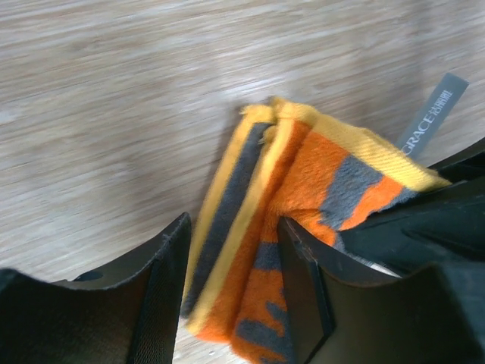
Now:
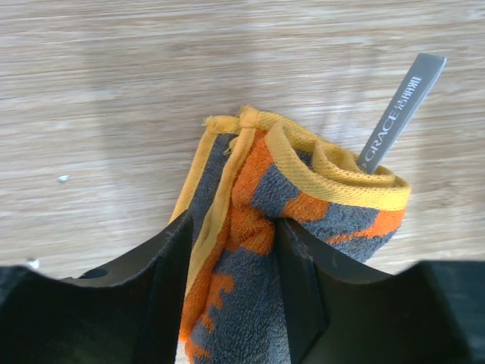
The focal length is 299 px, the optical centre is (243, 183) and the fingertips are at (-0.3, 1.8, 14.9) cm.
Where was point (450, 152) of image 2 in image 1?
[380, 104]
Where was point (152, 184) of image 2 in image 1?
[89, 207]
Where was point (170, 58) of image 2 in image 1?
[71, 61]
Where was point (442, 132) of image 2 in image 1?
[369, 86]
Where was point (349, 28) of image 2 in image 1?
out of view
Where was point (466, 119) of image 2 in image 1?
[387, 70]
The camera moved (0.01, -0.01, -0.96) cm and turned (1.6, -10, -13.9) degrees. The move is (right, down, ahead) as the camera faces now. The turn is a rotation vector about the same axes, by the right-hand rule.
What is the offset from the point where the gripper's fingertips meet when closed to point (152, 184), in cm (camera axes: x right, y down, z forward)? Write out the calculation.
In image 1: (89, 207)
Lens distortion: small
With the camera's turn undone = (89, 207) rotated by (-1.6, 10, 13.9) degrees = (148, 184)
Disparity in x = 148 - 152 = -4 px, too small to triangulate
Depth by eye ≈ 15.6 cm
Right of the camera = (x - centre x) × depth / focal length = (152 - 243) × 15.6 / 299 = -4.7 cm
Down from the camera = (y - centre y) × depth / focal length = (184 - 183) × 15.6 / 299 = 0.1 cm
From the fingertips = (right, down, depth) - fingertips = (-4.7, 0.1, 15.6) - (-0.3, 1.8, 14.9) = (-4.4, -1.7, 0.7) cm
Between the fingers? no
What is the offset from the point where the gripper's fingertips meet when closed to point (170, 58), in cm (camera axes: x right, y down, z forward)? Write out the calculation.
In image 1: (71, 61)
Lens distortion: small
With the camera's turn undone = (71, 61) rotated by (-1.6, 10, 13.9) degrees = (165, 50)
Disparity in y = 50 - 58 = -8 px, too small to triangulate
Depth by eye ≈ 14.2 cm
Right of the camera = (x - centre x) × depth / focal length = (170 - 243) × 14.2 / 299 = -3.5 cm
Down from the camera = (y - centre y) × depth / focal length = (58 - 183) × 14.2 / 299 = -5.9 cm
From the fingertips = (right, down, depth) - fingertips = (-3.5, -5.9, 14.2) - (-0.3, 1.8, 14.9) = (-3.2, -7.7, -0.7) cm
Between the fingers? no
